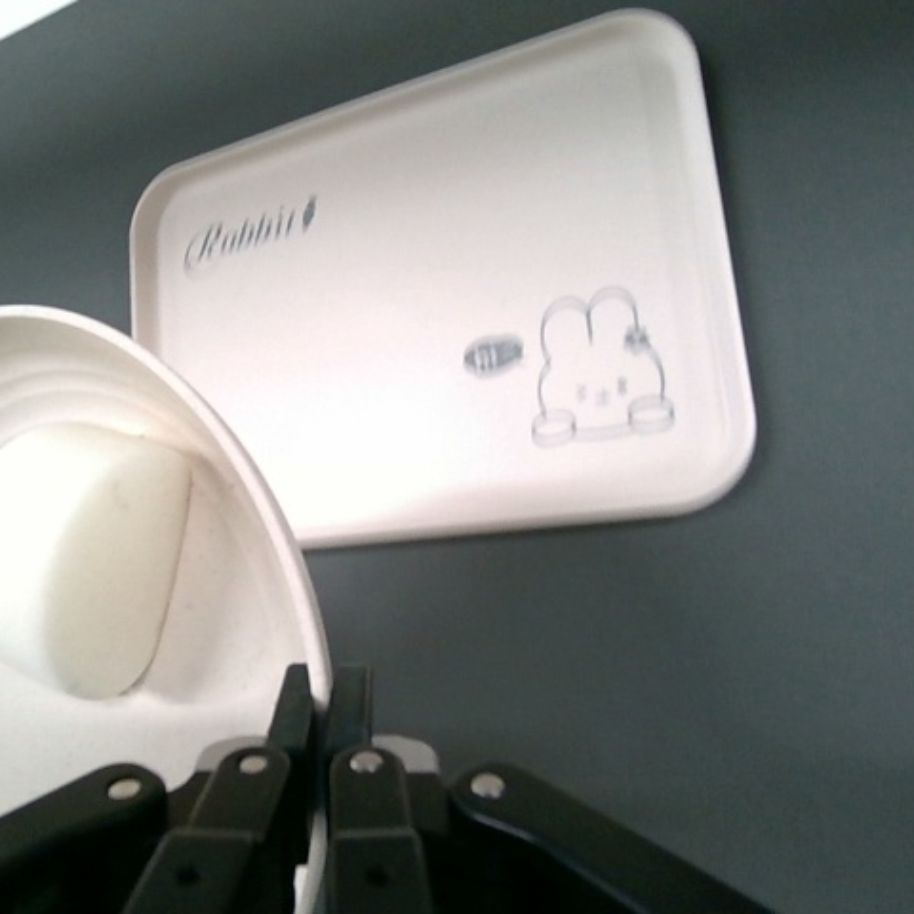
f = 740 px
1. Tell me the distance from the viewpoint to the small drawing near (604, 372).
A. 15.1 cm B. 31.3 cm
B
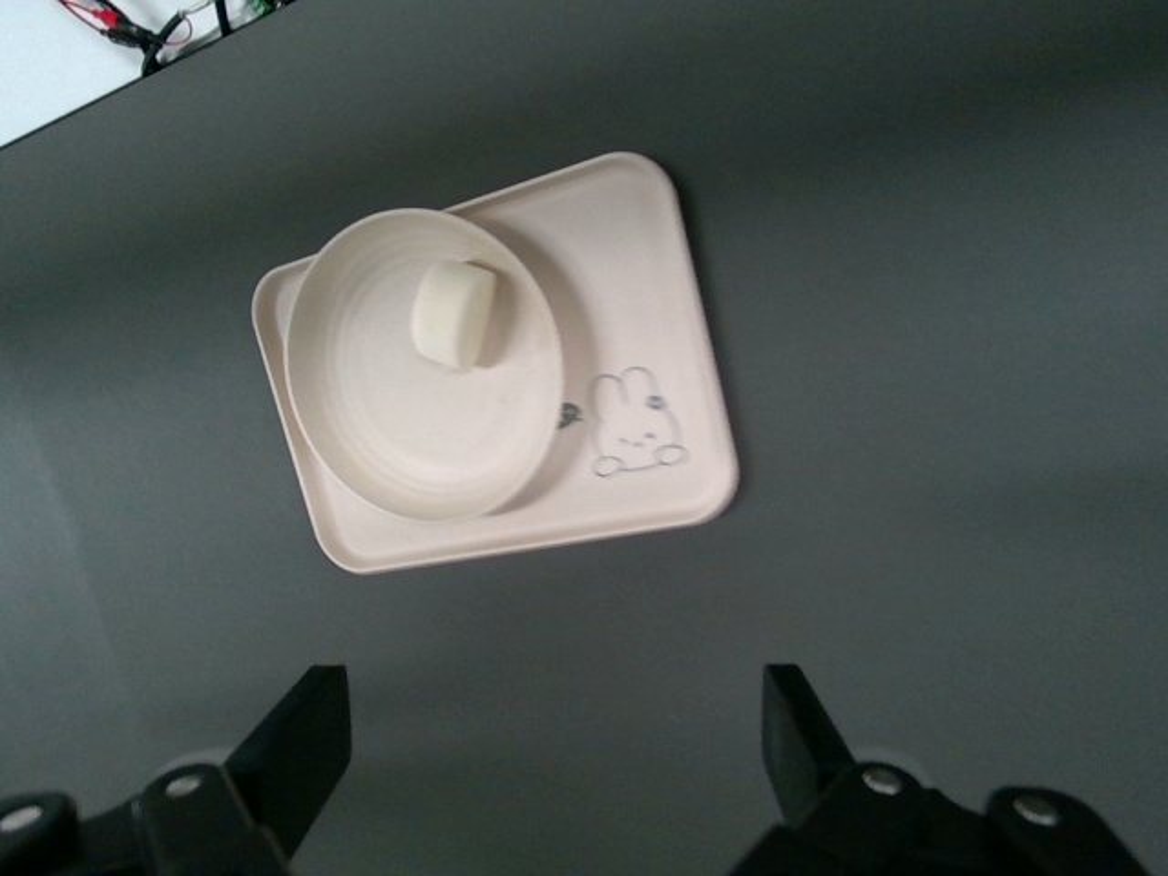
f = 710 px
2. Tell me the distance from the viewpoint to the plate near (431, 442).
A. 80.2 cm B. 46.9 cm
B
